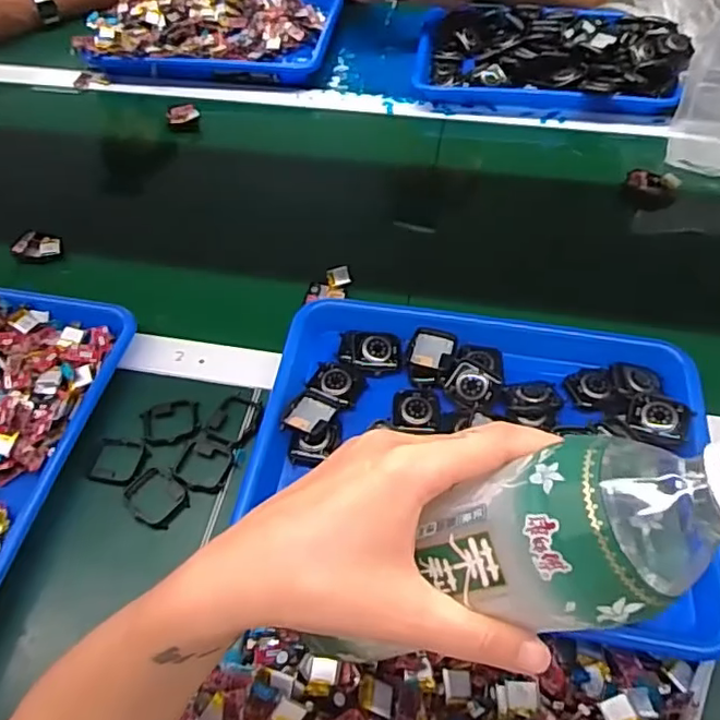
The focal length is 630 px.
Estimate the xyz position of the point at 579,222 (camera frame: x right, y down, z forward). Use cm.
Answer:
(47.2, -29.6, 134.4)

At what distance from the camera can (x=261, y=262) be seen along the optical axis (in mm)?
877

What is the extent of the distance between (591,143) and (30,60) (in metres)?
0.943

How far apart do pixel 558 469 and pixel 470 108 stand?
691 mm

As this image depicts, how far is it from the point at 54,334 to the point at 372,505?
45.0 cm

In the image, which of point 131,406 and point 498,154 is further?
point 498,154

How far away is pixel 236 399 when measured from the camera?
531 millimetres

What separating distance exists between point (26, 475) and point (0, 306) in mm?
179

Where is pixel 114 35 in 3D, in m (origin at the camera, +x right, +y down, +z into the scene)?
(-0.360, -0.475, 0.917)

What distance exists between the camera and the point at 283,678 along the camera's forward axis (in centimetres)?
37.8

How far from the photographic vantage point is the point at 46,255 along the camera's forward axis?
67.5cm

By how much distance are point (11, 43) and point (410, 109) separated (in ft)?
2.363

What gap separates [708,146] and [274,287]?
22.25 inches

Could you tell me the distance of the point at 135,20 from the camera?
0.923 m

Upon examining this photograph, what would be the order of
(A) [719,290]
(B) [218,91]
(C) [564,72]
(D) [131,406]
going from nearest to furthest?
(D) [131,406] < (C) [564,72] < (B) [218,91] < (A) [719,290]

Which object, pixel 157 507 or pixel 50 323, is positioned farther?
pixel 50 323

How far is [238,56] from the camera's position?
87.7 centimetres

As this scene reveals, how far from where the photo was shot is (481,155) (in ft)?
2.608

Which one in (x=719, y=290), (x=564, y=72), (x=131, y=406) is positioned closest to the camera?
(x=131, y=406)

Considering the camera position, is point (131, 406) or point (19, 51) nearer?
point (131, 406)

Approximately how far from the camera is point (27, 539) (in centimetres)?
45.5

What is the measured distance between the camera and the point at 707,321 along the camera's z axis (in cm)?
190.6

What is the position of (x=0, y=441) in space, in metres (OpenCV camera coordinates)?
(-0.288, 0.065, 0.502)
